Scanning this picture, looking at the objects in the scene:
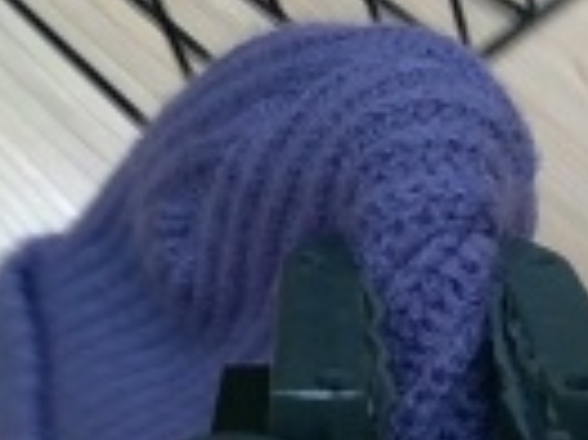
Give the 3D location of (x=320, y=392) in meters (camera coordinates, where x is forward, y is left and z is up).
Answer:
(0.076, -0.002, -0.014)

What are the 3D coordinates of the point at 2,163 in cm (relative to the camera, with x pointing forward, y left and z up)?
(31.1, 9.1, 1.7)

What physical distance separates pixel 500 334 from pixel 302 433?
24mm

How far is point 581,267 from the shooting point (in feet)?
0.922

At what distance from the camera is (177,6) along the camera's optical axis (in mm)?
346

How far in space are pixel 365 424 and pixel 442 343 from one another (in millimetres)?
18

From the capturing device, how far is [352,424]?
76mm

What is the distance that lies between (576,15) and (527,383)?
0.924ft

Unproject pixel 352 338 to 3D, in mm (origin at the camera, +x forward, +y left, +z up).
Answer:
(85, -5, -10)

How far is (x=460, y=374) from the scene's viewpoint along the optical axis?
0.090 meters

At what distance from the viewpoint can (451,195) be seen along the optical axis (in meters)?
0.106

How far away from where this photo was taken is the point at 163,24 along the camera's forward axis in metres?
0.318

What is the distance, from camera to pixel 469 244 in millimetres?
99

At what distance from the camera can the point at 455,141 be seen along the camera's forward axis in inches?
4.50

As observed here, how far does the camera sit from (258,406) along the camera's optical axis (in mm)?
86

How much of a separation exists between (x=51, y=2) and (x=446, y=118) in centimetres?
26.2
